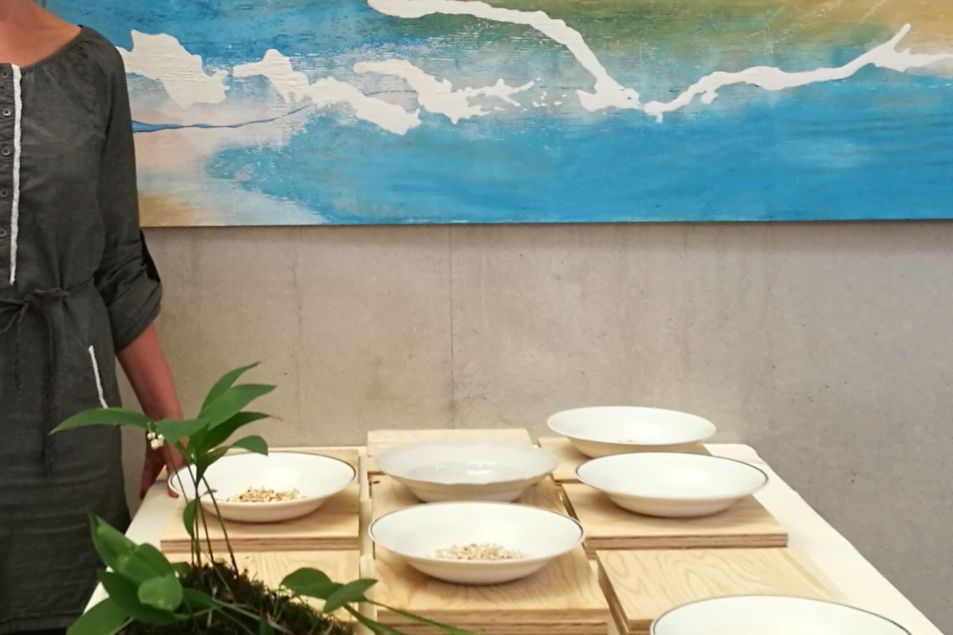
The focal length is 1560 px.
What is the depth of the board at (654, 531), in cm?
185.5
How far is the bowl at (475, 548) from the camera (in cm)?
163.0
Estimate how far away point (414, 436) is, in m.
2.181
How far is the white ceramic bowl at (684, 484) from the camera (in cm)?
184.4
